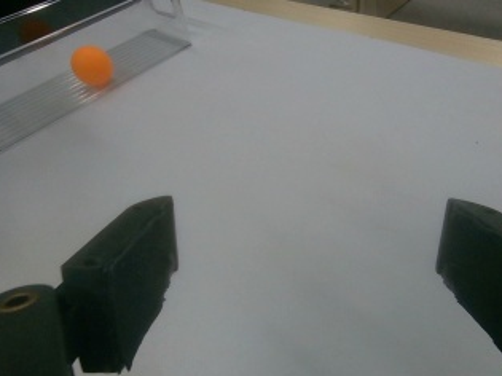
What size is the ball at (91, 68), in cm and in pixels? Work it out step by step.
True span: about 4.2 cm
Endpoints: (91, 45), (91, 86)
Span in pixels = 86 - 45 = 41 px
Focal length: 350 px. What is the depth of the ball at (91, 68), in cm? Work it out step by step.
Depth = focal length * true span / span in pixels = 350 * 4.2 / 41 = 35.9 cm
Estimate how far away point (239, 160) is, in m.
0.28
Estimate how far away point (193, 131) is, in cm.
31.2
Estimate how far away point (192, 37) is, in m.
0.45
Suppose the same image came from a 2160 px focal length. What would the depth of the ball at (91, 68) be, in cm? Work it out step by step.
Depth = focal length * true span / span in pixels = 2160 * 4.2 / 41 = 221.3 cm
